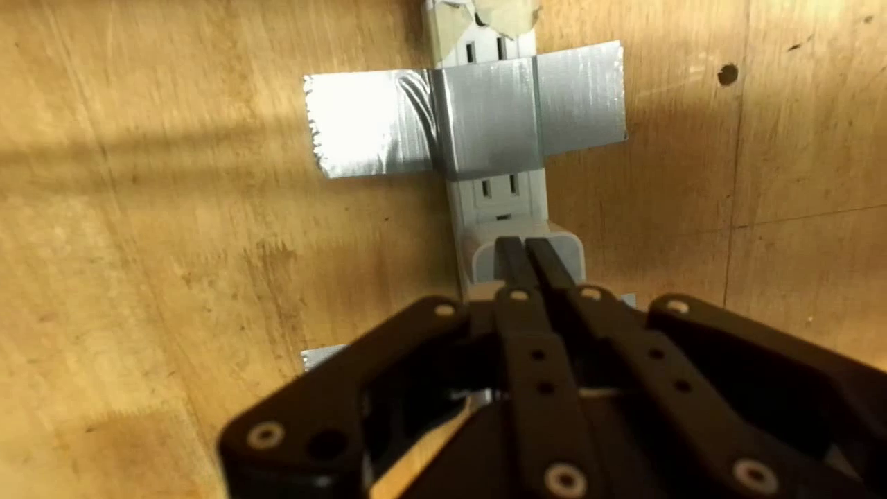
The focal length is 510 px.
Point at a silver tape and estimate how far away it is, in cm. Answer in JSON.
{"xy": [549, 95], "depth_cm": 24.8}
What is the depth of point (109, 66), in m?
0.227
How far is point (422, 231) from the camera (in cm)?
26.5
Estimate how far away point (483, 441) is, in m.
0.083
